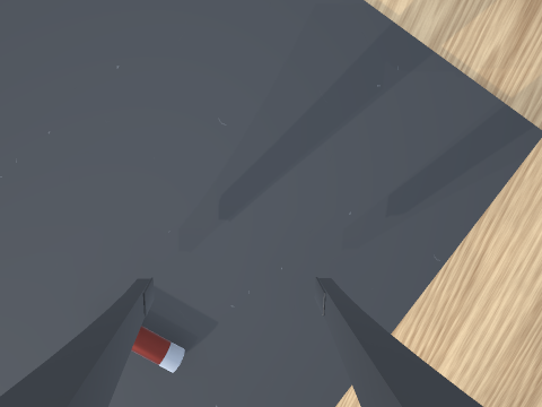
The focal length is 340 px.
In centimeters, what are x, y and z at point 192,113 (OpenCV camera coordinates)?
(-4.3, -4.8, 18.0)

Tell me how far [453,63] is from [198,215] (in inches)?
6.39

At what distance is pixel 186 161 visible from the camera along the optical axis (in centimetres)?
18.5

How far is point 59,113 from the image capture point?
17.2cm

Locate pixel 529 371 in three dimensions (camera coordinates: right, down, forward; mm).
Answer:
(169, 110, 242)

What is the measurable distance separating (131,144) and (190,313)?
10.6 cm

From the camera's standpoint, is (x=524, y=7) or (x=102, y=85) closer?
(x=102, y=85)

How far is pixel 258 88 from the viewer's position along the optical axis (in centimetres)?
18.2

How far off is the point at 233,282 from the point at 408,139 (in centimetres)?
12.9

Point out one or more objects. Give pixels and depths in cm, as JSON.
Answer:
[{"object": "battery", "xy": [158, 349], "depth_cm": 19.1}]

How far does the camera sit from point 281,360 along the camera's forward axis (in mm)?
217

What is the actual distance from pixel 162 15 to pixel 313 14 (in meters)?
0.08

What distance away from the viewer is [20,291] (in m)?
0.19

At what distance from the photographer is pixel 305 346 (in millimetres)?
217

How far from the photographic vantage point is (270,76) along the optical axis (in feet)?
0.60

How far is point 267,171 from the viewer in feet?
0.63
